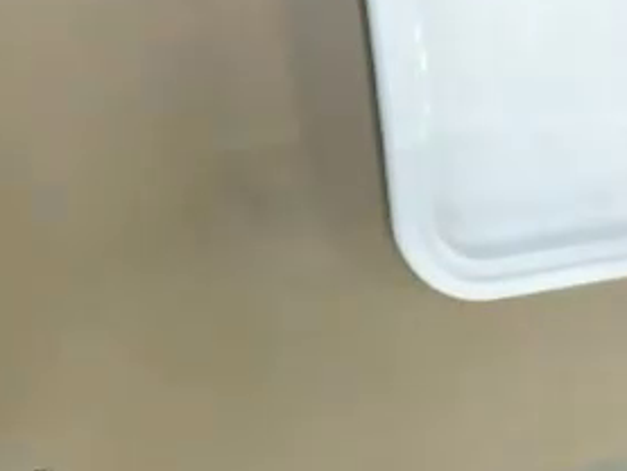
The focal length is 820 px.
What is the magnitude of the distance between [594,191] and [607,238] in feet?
0.082

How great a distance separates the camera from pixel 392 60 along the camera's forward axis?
0.346 metres

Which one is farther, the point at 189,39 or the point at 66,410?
the point at 66,410

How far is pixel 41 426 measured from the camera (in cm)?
40.5

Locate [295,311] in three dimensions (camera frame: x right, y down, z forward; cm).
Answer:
(-0.9, 3.7, 40.0)

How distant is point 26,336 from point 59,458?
73 millimetres

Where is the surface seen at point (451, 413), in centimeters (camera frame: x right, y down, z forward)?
(7.4, 9.4, 42.6)

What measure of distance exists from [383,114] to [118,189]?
0.126 metres

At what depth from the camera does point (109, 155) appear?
0.369 meters

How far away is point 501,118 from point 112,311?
20.8cm

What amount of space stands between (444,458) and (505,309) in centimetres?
9.2

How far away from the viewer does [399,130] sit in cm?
35.5

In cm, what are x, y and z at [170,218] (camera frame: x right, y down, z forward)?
(-6.7, -0.8, 38.0)

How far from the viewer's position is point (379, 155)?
0.381 meters

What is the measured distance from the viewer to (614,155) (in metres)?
0.386

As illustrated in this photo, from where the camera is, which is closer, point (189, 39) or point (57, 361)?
point (189, 39)

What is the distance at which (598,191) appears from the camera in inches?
15.35

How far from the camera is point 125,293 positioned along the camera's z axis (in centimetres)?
38.9

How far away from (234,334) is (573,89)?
0.203m

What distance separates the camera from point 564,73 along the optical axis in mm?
372
